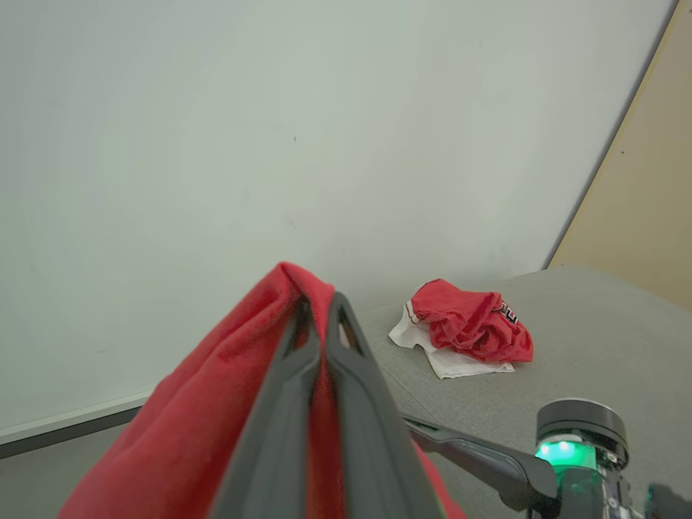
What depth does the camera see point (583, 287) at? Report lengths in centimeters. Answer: around 93.5 centimeters
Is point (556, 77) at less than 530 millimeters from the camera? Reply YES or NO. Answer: NO
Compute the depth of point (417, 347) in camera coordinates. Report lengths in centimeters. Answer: around 57.9 centimeters
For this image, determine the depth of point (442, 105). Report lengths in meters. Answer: around 0.834 meters
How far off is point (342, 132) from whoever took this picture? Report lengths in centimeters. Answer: around 70.4 centimeters
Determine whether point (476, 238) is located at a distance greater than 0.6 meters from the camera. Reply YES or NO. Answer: YES
